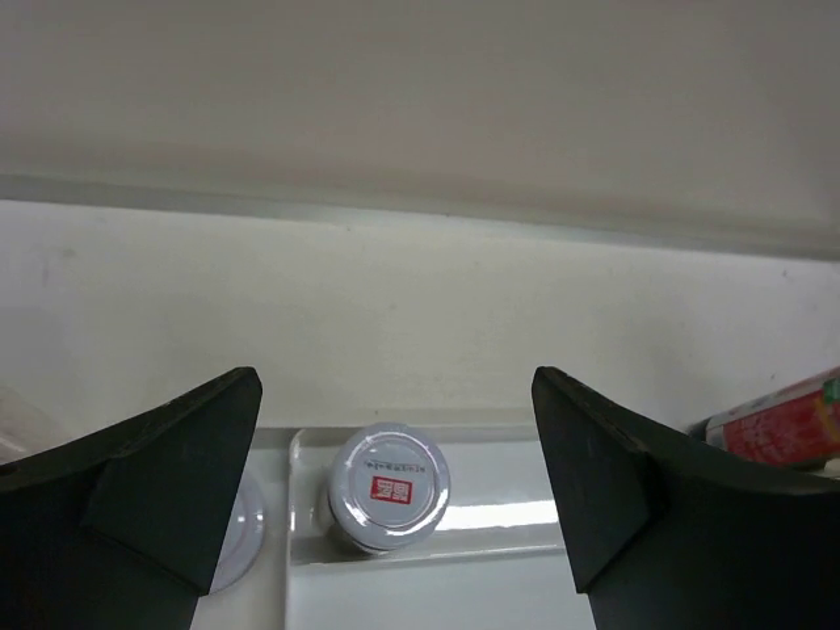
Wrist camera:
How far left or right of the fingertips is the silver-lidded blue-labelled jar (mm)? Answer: left 6 mm
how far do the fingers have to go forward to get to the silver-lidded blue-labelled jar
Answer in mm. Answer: 23 mm
